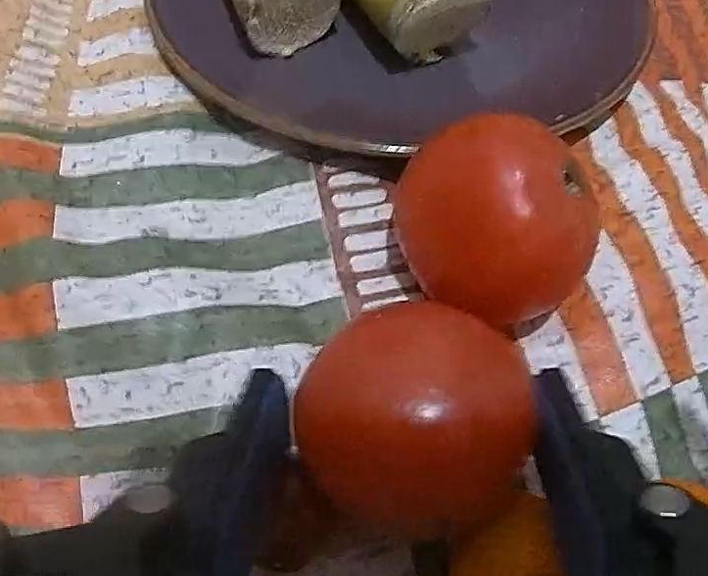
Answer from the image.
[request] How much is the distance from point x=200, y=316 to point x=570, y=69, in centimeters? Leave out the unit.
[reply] 14.5
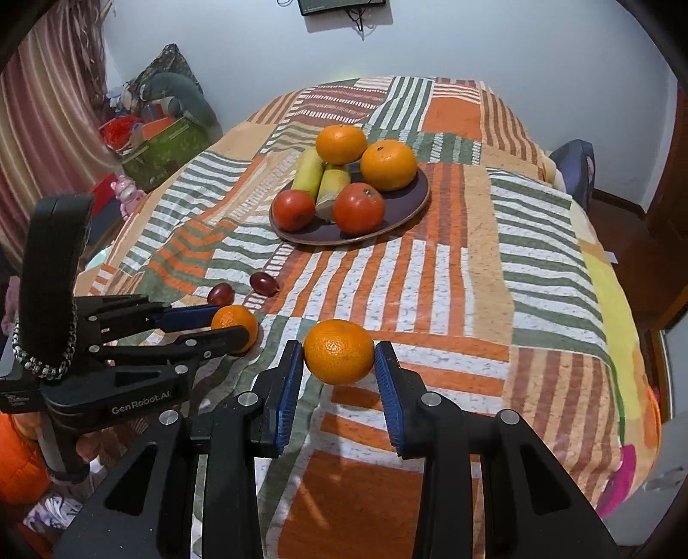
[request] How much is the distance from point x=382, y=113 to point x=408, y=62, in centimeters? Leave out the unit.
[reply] 89.4
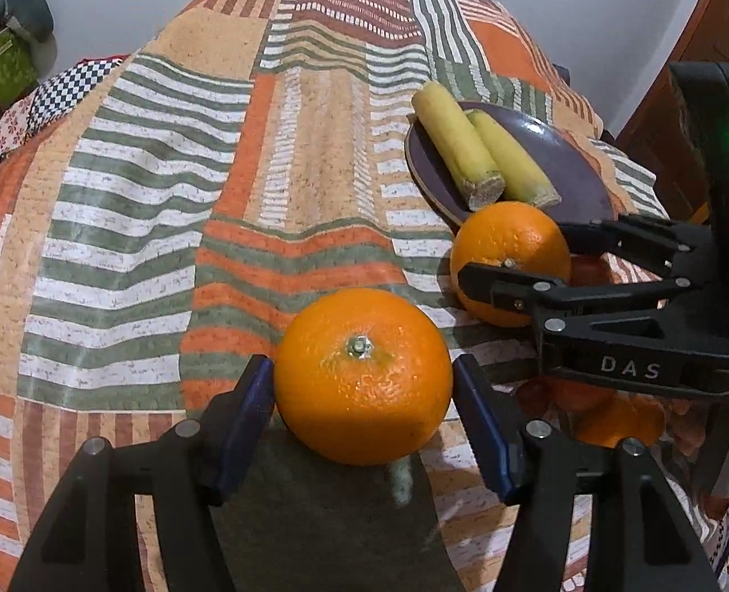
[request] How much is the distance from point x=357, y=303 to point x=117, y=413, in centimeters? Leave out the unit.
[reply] 12.7
